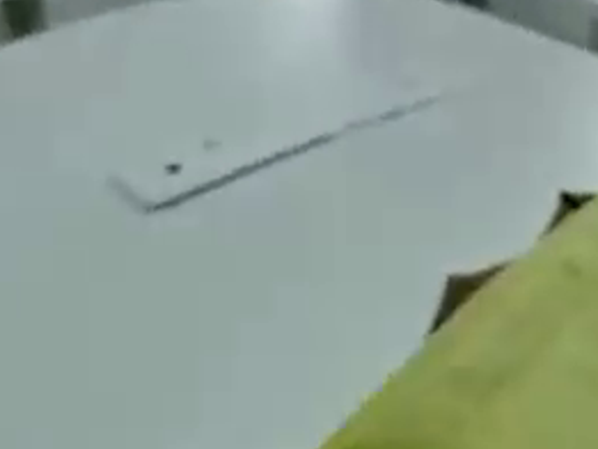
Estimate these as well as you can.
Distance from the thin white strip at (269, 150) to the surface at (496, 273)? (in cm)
My estimate is 15.9 centimetres.
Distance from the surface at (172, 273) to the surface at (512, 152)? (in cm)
My estimate is 24.4 centimetres.
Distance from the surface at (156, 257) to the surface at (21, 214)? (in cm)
My estimate is 10.2 centimetres.
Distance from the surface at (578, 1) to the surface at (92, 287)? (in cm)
My estimate is 231.1 centimetres.
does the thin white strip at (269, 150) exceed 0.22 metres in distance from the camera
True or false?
True
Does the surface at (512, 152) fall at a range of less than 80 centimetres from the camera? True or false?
True
